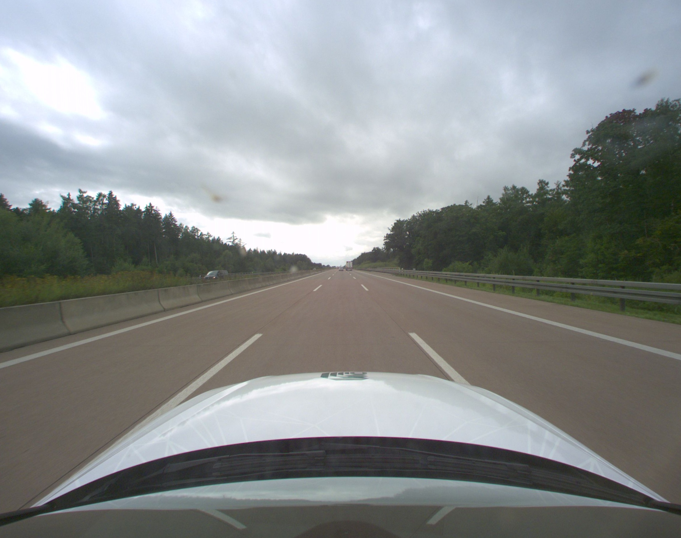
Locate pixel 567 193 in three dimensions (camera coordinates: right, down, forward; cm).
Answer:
(5702, -1882, 7090)

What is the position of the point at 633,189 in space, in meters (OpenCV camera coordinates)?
(33.56, -8.97, 32.36)

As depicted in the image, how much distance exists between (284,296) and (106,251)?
9025 centimetres

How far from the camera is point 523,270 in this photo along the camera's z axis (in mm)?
56156

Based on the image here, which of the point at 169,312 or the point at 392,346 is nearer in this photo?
the point at 392,346

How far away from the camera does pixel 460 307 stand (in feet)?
33.6

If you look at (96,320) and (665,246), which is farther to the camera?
(665,246)

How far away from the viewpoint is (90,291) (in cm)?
791

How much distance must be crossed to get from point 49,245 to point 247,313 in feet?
155

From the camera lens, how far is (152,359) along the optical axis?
15.9 ft

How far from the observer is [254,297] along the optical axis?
1501 centimetres

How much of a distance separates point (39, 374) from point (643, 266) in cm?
4654

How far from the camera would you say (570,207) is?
70933 mm

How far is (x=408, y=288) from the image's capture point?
19399mm

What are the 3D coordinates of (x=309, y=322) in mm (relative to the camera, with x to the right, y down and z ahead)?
(-890, 1479, 8029)

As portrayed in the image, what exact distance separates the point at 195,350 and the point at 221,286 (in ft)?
36.4

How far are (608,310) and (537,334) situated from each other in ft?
16.5

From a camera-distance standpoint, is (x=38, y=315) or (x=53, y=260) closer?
(x=38, y=315)

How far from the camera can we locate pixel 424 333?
638 cm

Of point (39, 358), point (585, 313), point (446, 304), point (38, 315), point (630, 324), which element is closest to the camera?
point (39, 358)

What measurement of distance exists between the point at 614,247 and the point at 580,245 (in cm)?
1439

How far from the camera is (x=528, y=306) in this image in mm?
10203

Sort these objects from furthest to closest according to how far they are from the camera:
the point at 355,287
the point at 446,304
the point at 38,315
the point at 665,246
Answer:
the point at 665,246 → the point at 355,287 → the point at 446,304 → the point at 38,315
